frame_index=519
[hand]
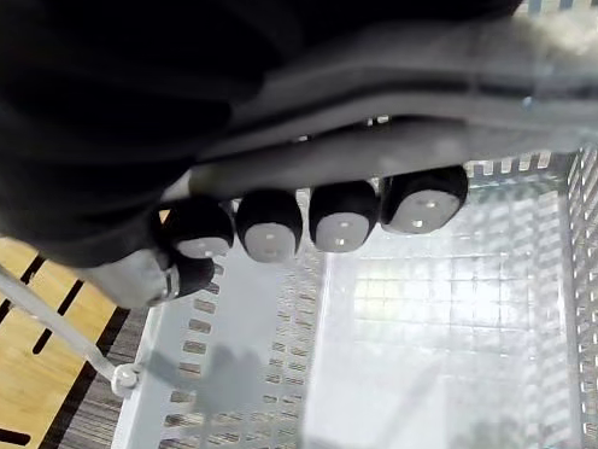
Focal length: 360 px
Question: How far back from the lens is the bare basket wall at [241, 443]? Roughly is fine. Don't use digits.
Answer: Twenty-five centimetres

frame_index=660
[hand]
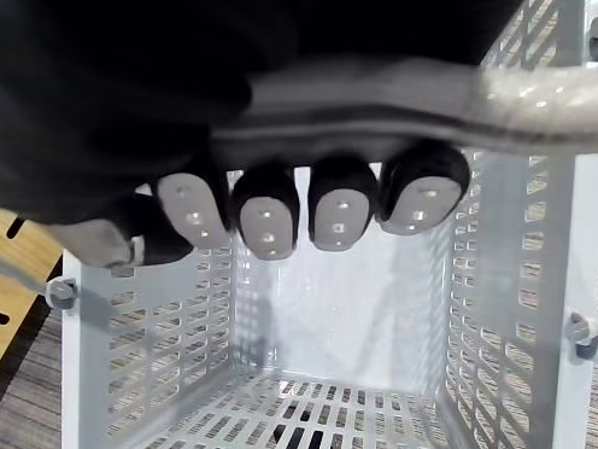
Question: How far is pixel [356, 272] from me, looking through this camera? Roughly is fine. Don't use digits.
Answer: Thirty-six centimetres

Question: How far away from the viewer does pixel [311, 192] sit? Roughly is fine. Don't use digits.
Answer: Nine centimetres

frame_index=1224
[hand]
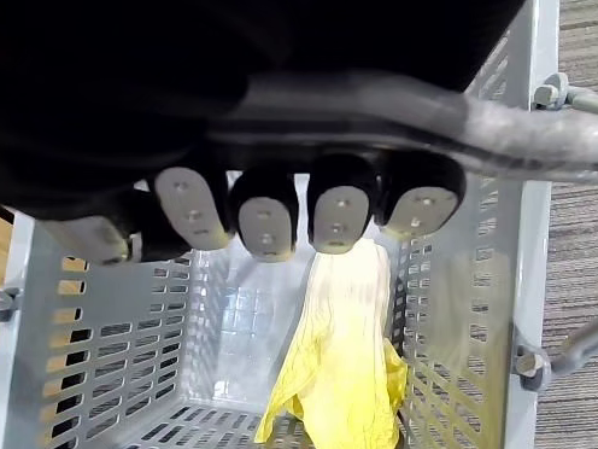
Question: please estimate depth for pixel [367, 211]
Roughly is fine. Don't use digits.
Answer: Eight centimetres

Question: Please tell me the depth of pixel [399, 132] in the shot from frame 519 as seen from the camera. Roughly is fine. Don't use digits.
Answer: Seven centimetres

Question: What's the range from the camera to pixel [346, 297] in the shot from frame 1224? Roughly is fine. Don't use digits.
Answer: Thirty-two centimetres

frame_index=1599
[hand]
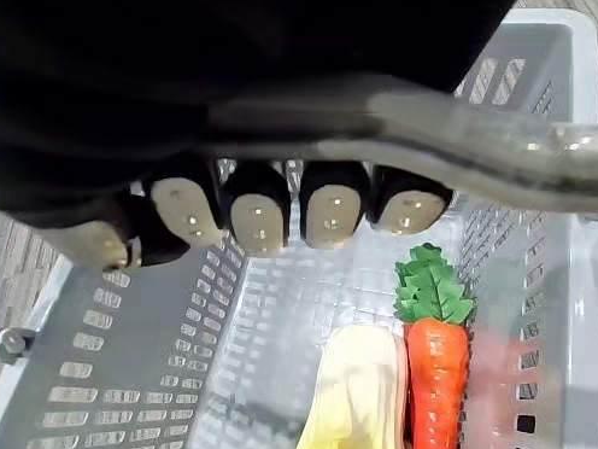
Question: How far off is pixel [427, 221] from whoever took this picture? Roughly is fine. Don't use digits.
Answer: Nine centimetres

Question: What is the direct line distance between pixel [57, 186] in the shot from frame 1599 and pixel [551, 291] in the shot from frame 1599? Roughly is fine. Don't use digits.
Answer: Nineteen centimetres

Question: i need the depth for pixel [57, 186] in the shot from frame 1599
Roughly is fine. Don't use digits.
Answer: Six centimetres

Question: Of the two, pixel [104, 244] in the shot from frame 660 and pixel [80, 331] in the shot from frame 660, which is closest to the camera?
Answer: Pixel [104, 244] in the shot from frame 660

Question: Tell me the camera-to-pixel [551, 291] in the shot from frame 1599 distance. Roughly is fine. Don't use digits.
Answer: Seventeen centimetres

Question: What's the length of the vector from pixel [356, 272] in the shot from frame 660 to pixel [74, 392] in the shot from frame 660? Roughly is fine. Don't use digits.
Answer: Twenty-five centimetres

